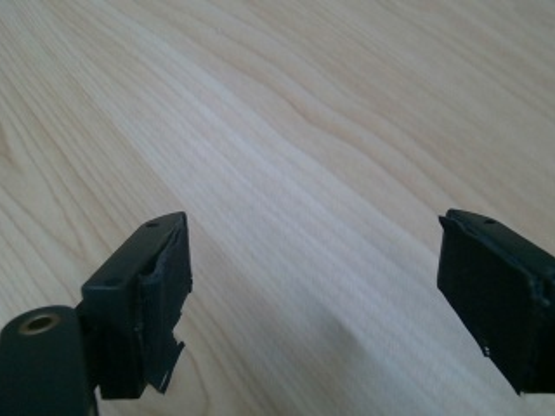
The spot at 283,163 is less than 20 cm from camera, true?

Yes.

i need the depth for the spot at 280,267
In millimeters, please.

Around 138 mm.

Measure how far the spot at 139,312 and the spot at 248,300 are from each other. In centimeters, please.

Around 6.4 cm.

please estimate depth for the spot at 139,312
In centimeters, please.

Around 6.9 cm.

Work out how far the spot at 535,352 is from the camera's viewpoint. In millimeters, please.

Around 66 mm.

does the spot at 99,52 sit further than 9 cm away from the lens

Yes.

